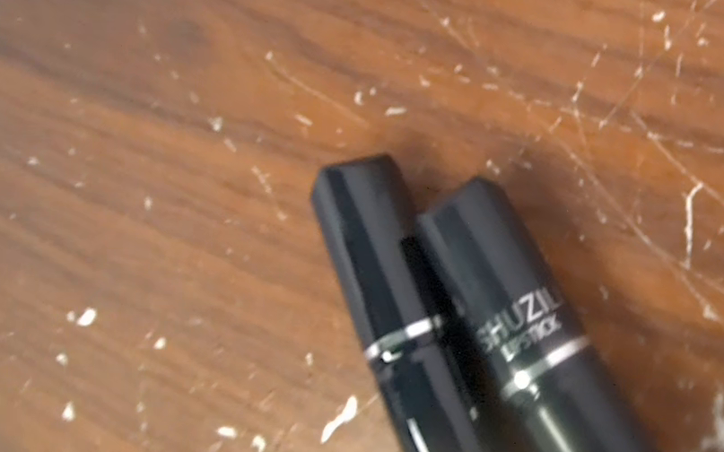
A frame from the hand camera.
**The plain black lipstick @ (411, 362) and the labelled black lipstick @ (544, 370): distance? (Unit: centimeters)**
2.9 centimeters

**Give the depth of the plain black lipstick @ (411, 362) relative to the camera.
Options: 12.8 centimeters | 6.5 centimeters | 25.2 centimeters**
12.8 centimeters

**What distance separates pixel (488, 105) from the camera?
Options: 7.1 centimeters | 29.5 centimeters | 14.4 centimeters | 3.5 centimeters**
14.4 centimeters

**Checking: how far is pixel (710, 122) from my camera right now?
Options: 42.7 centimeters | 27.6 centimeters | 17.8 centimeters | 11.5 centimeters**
11.5 centimeters

